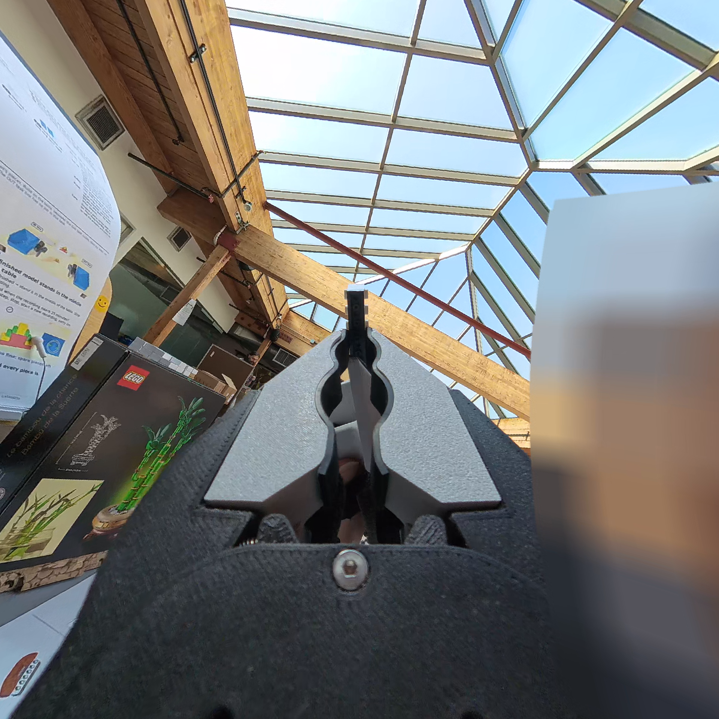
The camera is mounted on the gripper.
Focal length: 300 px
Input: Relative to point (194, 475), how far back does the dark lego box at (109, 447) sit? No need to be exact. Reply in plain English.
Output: Relative to point (194, 475), the dark lego box at (109, 447) is further back by 0.3 metres.
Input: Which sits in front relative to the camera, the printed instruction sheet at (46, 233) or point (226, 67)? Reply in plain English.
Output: Comparing the printed instruction sheet at (46, 233) with point (226, 67), the nearer to the camera is the printed instruction sheet at (46, 233).
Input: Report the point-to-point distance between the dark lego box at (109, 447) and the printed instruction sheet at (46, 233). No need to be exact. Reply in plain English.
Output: A straight line from the dark lego box at (109, 447) to the printed instruction sheet at (46, 233) would be 0.3 metres long.
